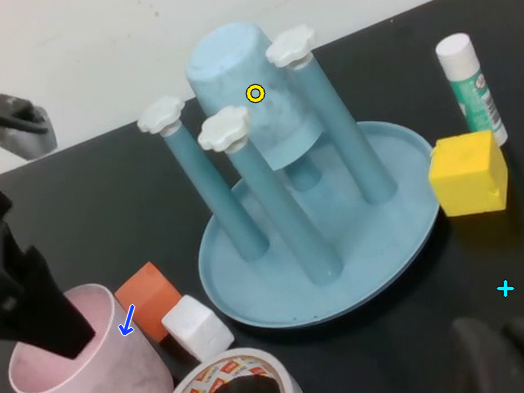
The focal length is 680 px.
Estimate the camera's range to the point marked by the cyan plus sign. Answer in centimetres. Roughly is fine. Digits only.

36

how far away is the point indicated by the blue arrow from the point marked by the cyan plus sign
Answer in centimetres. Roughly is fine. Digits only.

20

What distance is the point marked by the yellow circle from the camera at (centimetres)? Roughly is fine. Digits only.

38

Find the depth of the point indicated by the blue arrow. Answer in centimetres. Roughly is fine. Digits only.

38

